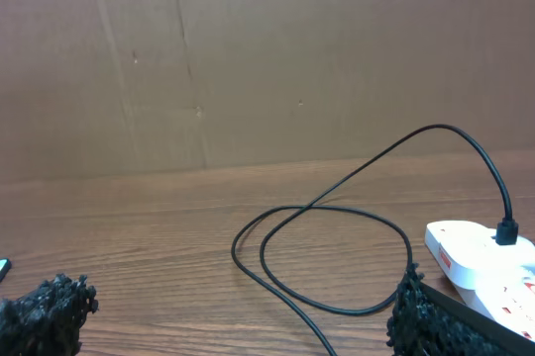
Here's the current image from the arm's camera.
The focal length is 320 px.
* **tool tip to the connector seen at x=508, y=226 along axis:** 154 millimeters
* **lateral correction for the connector seen at x=508, y=226:** right
